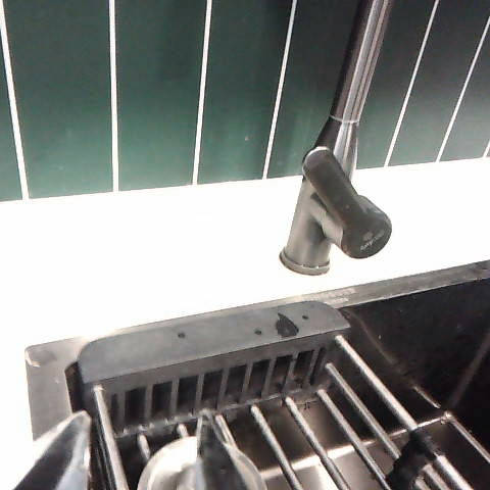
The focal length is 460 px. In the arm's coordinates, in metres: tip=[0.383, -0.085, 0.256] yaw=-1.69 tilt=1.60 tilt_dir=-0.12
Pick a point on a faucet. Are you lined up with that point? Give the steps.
Faucet: pixel (334, 205)
Going straight down, the gripper lands: below the image
Error right in the image ≈ 0.118 m
Error up in the image ≈ 0.258 m
Image right, in the arm's axes = (cos(yaw), sin(yaw)) = (cos(-1.69), sin(-1.69)) = (-0.119, -0.993)
Image up, in the arm's axes = (-sin(yaw), cos(yaw)) = (0.993, -0.119)
Move = error right · image right + error up · image up = 0.118 · (-0.119, -0.993) + 0.258 · (0.993, -0.119) = (0.242, -0.148) m
Goal = tip + move = (0.383, -0.085) + (0.242, -0.148) = (0.625, -0.233) m
Distance to move = √(0.242² + (-0.148)²) = 0.284 m
Lined up (within 0.02 m)? 0.284 ≥ 0.02, so no
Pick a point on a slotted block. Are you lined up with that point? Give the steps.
Slotted block: pixel (210, 347)
Going straight down, the gripper lands: below the image
Error right in the image ≈ 0.028 m
Error up in the image ≈ 0.199 m
Image right, in the arm's axes = (cos(yaw), sin(yaw)) = (cos(-1.69), sin(-1.69)) = (-0.119, -0.993)
Image up, in the arm's axes = (-sin(yaw), cos(yaw)) = (0.993, -0.119)
Move = error right · image right + error up · image up = 0.028 · (-0.119, -0.993) + 0.199 · (0.993, -0.119) = (0.194, -0.051) m
Goal = tip + move = (0.383, -0.085) + (0.194, -0.051) = (0.577, -0.136) m
Distance to move = √(0.194² + (-0.051)²) = 0.201 m
Lined up (within 0.02 m)? 0.201 ≥ 0.02, so no
